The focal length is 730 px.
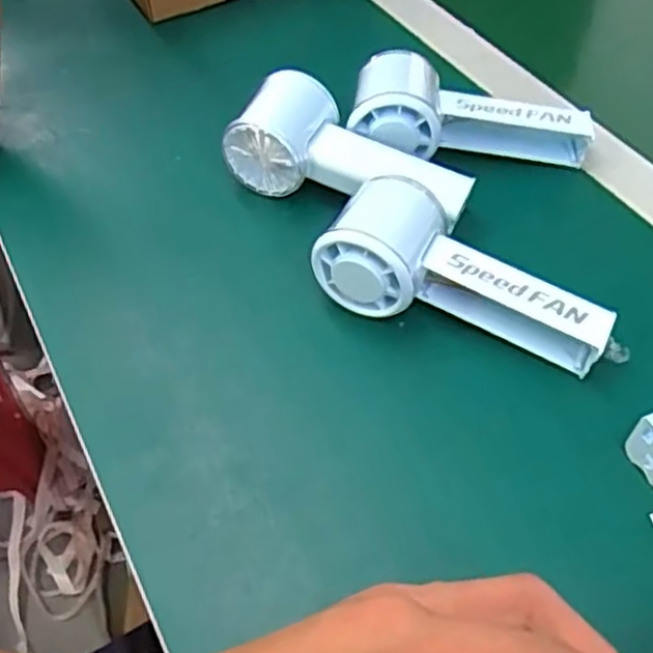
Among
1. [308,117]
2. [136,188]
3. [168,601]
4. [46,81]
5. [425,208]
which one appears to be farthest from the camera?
[46,81]

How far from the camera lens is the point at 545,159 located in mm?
483

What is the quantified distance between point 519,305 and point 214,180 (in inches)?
8.96

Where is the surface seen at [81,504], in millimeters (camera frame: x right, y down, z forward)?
(-369, 266, 1084)

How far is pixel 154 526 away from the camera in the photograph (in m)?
0.335

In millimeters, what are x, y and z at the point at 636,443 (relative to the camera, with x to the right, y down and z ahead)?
(142, 53, 348)

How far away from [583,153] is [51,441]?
90.7cm

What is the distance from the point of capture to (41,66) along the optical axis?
61.6 cm

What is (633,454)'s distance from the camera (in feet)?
1.156

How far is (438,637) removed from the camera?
0.232 meters

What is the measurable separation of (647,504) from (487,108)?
25.5 cm

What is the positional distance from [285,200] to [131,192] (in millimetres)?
114

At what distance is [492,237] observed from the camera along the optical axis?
440 mm

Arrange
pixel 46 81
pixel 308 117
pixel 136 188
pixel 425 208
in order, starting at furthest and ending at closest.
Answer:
pixel 46 81, pixel 136 188, pixel 308 117, pixel 425 208

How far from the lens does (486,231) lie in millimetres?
441

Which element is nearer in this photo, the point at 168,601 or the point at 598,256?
the point at 168,601

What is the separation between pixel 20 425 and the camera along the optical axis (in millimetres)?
1052

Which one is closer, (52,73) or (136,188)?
(136,188)

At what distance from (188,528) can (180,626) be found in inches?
1.66

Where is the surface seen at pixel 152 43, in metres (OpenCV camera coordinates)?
(-0.146, -0.239, 0.604)

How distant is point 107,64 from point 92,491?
0.697 m

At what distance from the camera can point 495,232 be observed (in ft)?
1.452

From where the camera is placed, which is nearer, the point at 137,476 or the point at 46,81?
the point at 137,476
